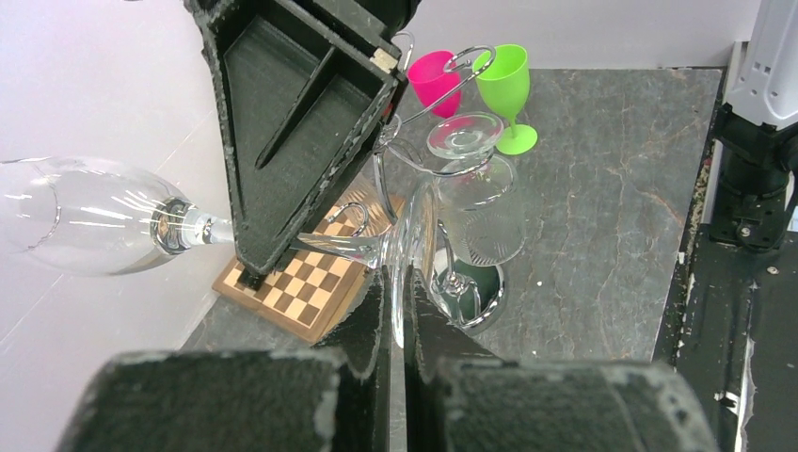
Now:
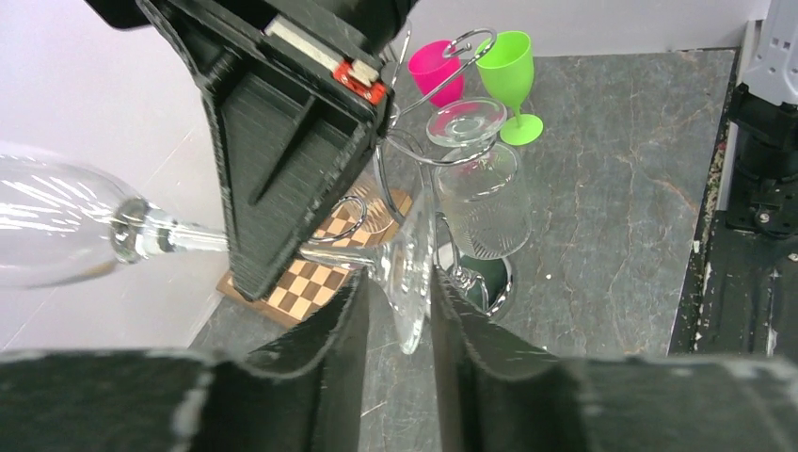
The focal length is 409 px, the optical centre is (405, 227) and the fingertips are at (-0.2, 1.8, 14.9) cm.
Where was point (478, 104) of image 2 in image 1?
[477, 118]
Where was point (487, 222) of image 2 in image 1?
[484, 231]
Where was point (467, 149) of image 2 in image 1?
[465, 161]
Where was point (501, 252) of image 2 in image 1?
[496, 260]
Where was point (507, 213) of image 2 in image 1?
[503, 222]
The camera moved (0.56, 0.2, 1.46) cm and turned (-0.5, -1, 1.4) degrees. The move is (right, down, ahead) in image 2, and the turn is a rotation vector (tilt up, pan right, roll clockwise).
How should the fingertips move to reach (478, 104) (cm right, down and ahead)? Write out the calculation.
In image 1: (477, 118)
Lens distortion: small
With the camera's turn undone = (477, 118) rotated by (0.5, 1, -1.4) degrees = (482, 112)
Parallax in y = 112 − 104 = 8 px, too small to triangulate
Depth ≈ 29.6 cm
Right of the camera = (x − centre x) × depth / focal length = (478 − 405) × 29.6 / 409 = 5.3 cm
Down from the camera = (y − centre y) × depth / focal length = (104 − 227) × 29.6 / 409 = -8.9 cm
Offset = (right, down, depth) − fingertips = (5.3, -8.9, 29.6) − (-0.2, 1.8, 14.9) = (5.5, -10.7, 14.7) cm
Between the fingers? no
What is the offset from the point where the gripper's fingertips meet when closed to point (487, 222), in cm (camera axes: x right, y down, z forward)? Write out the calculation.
In image 1: (484, 231)
Lens distortion: small
With the camera's turn undone = (484, 231) rotated by (0.5, 1, -1.4) degrees = (491, 225)
Parallax in x = 491 − 487 = 4 px, too small to triangulate
Depth ≈ 30.7 cm
Right of the camera = (x − centre x) × depth / focal length = (487 − 405) × 30.7 / 409 = 6.2 cm
Down from the camera = (y − centre y) × depth / focal length = (222 − 227) × 30.7 / 409 = -0.4 cm
Offset = (right, down, depth) − fingertips = (6.2, -0.4, 30.7) − (-0.2, 1.8, 14.9) = (6.4, -2.2, 15.8) cm
Between the fingers? no
